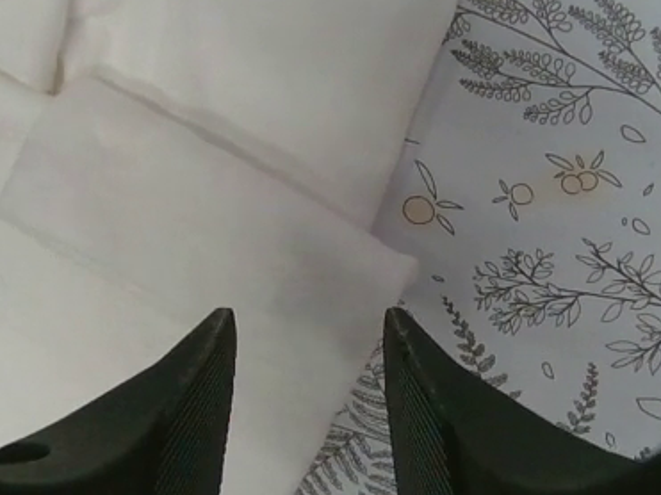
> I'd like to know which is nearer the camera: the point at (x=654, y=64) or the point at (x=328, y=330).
point at (x=654, y=64)
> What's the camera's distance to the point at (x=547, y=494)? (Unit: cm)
4.4
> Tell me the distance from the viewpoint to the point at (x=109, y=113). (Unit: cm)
20.2
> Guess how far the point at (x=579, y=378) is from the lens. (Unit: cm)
19.3
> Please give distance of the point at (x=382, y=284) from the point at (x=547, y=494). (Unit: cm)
15.0
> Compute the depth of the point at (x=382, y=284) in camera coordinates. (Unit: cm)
19.3
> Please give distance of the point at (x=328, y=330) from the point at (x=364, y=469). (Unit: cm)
4.9
